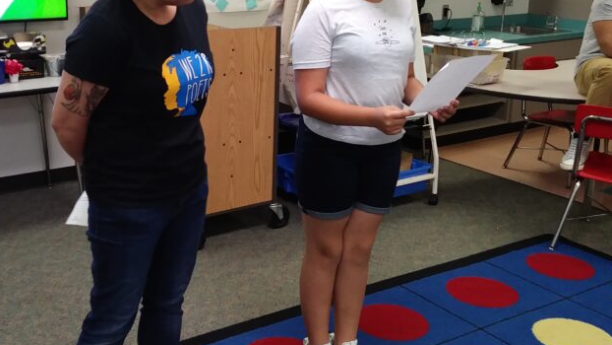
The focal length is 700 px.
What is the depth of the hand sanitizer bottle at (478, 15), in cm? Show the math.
Endpoints: (478, 2), (477, 32)
True size ≈ 23.2 cm
Size in pixels = √((478 - 477)² + (32 - 2)²) = 30 px
Distance = focal length · true size / size in pixels = 700 · 23.2 / 30 = 541.3 cm
